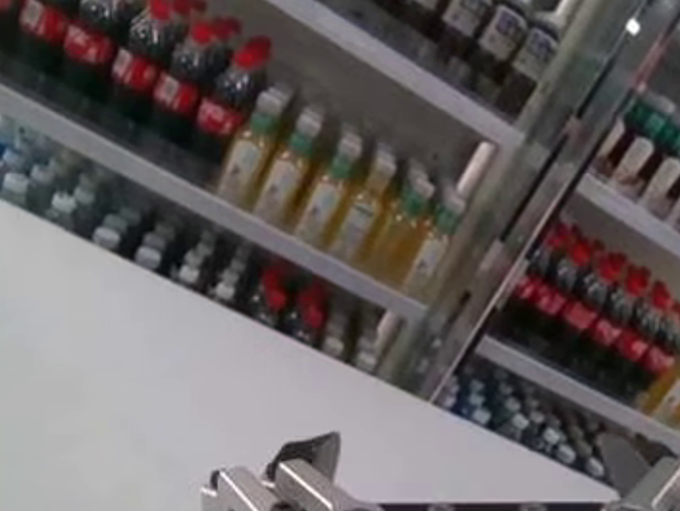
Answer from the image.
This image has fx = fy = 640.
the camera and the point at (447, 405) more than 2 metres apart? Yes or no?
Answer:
no
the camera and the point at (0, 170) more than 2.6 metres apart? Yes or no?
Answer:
no
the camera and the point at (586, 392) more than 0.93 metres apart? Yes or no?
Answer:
yes
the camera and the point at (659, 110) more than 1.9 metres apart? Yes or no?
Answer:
no
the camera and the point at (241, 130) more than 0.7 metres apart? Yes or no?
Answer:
yes
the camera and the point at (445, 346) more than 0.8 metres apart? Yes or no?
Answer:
yes
